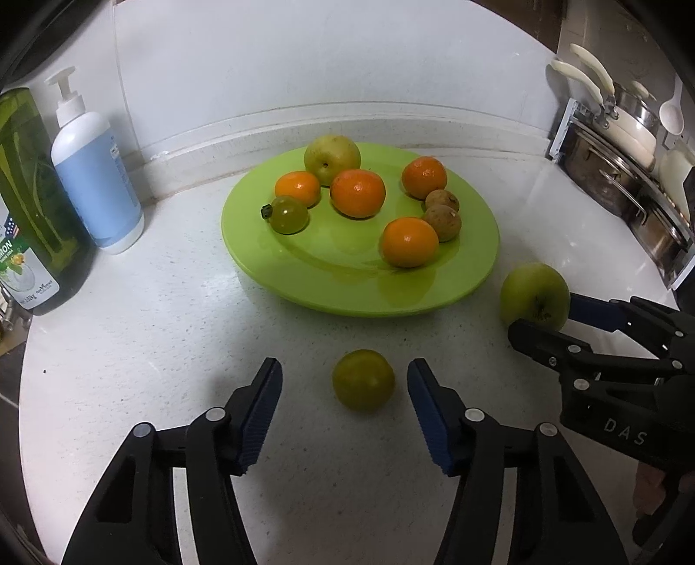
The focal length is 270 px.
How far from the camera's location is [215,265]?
17.4 centimetres

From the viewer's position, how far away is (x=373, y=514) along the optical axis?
0.298ft

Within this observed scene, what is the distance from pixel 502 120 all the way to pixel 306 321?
0.460m

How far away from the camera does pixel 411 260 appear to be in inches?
6.19

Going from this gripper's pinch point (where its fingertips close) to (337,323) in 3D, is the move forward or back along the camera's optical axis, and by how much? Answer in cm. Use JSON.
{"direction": "forward", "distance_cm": 2.1}

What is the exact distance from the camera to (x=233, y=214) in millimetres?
178

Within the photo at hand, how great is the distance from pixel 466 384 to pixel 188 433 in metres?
0.133

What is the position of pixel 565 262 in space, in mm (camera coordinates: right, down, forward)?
(223, -33, 199)

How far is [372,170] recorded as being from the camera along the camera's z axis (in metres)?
0.247

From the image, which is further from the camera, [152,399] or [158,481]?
[152,399]

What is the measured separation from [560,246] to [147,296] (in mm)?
383

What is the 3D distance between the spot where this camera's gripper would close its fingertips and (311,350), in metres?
0.021

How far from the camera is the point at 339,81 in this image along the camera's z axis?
223 millimetres

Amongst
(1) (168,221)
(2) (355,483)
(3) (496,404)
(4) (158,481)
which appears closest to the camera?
(4) (158,481)

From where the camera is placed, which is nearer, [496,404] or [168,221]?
[496,404]

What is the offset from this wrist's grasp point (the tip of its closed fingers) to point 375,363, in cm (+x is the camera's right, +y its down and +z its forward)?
(1.4, -0.5, -1.7)

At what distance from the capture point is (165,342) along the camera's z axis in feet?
0.447

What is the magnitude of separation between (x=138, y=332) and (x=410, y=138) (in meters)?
0.358

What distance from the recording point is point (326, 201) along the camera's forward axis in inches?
8.31

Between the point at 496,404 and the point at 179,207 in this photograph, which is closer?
the point at 496,404

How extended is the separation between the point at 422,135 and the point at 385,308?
0.937ft

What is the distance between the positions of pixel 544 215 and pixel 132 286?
0.427 meters

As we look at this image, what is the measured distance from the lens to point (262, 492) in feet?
0.310

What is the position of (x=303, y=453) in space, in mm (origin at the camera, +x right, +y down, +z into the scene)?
(-19, 74, 108)

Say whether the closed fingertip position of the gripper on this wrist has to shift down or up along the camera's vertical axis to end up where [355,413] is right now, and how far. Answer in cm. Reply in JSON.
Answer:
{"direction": "down", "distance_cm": 2.3}

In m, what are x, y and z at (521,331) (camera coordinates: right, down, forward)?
(0.097, 0.020, 0.122)

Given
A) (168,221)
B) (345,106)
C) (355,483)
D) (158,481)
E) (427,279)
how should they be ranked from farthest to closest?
1. (345,106)
2. (168,221)
3. (427,279)
4. (355,483)
5. (158,481)
